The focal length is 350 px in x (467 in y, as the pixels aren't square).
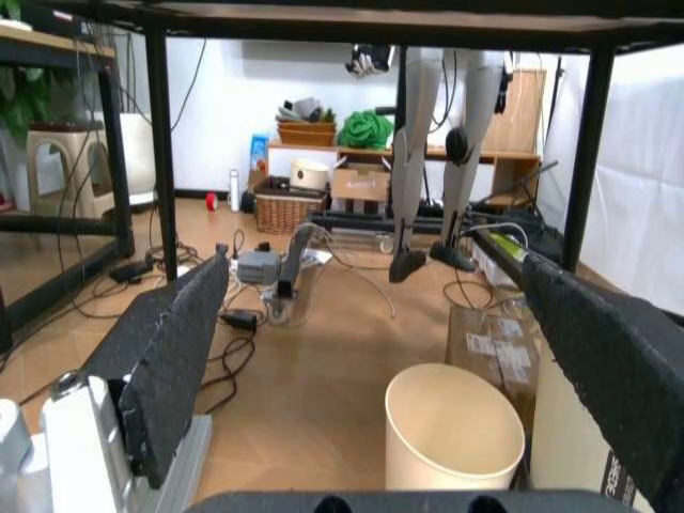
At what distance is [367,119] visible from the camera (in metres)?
2.340

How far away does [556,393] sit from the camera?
1.412 ft

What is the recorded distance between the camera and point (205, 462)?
818 mm

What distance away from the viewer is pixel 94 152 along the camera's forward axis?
202.2 centimetres

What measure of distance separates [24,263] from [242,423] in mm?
1486

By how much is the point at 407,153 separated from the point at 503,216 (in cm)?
129.4

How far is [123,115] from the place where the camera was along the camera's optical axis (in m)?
2.193

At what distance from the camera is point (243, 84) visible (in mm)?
2560

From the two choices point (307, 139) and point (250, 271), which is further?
point (307, 139)

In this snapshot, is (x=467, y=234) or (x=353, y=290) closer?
(x=353, y=290)

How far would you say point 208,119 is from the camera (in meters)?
2.628

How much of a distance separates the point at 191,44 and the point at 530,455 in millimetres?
2790

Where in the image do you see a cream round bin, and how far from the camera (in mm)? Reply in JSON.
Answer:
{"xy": [449, 438], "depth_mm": 700}

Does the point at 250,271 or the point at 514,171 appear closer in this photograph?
the point at 250,271

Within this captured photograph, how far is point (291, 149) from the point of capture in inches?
91.96

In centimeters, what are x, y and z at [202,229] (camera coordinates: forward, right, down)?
(219.0, -88.3, -13.7)

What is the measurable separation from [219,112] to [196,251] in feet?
3.646

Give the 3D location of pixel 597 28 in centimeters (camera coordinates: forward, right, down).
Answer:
(71.0, 53.0, -35.6)
